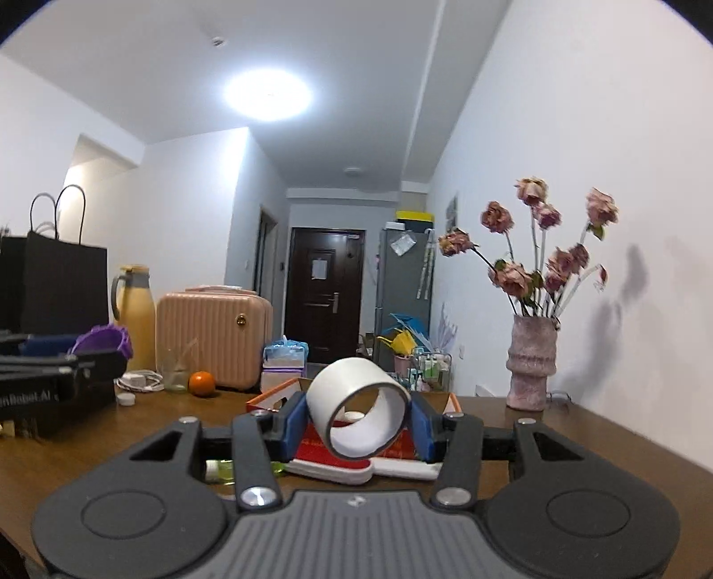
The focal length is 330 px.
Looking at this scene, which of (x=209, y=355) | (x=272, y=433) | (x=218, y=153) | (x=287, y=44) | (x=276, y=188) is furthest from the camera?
(x=276, y=188)

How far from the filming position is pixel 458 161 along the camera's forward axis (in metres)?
2.292

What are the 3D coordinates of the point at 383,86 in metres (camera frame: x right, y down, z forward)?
(0.189, -1.842, 2.116)

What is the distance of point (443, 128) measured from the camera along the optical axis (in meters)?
2.455

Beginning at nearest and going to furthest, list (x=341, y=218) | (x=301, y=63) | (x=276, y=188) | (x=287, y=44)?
(x=287, y=44), (x=301, y=63), (x=276, y=188), (x=341, y=218)

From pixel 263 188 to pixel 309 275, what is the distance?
1.651 m

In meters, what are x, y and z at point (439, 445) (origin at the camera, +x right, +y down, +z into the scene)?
(0.025, 0.039, 0.097)

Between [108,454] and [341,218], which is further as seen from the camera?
[341,218]

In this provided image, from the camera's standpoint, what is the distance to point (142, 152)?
2.826 metres

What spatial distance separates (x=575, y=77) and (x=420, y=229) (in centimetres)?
264.2

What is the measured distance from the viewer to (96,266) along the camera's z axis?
503mm

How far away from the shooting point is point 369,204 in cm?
481.8

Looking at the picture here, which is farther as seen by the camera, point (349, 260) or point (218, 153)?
point (349, 260)

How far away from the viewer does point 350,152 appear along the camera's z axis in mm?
3426

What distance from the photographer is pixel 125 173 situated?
281.7 centimetres

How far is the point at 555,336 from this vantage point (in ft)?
2.337

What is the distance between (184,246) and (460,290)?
8.228ft

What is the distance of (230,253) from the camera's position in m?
2.919

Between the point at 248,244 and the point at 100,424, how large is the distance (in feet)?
10.557

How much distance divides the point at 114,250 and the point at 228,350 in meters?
3.230

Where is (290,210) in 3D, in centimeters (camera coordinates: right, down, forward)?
(-107.0, -173.3, 490.8)

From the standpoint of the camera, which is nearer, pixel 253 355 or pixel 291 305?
pixel 253 355

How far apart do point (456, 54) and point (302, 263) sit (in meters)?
3.852
